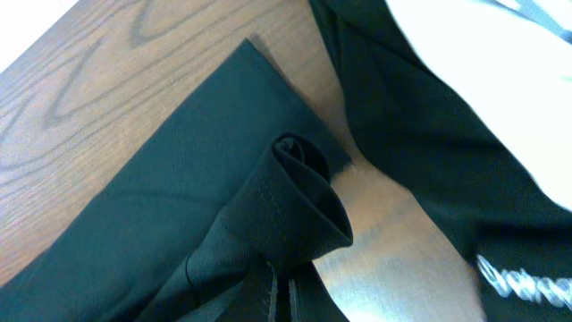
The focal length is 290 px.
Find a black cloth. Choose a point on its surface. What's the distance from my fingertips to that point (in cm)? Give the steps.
Where the fingertips would meet: pixel (282, 266), depth ≈ 9.5 cm
Black cloth: pixel (422, 135), depth ≈ 15.2 cm
Forward = object depth - fingertip depth = 15.2 - 9.5 = 5.7 cm
Right of the fingertips ≈ 7.3 cm
Down from the fingertips ≈ -4.8 cm
Total distance = sqrt(forward^2 + right^2 + down^2) = sqrt(5.7^2 + 7.3^2 + (-4.8)^2) = 10.4 cm
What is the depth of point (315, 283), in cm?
6.7
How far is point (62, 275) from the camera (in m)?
0.272
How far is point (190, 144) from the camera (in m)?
0.232
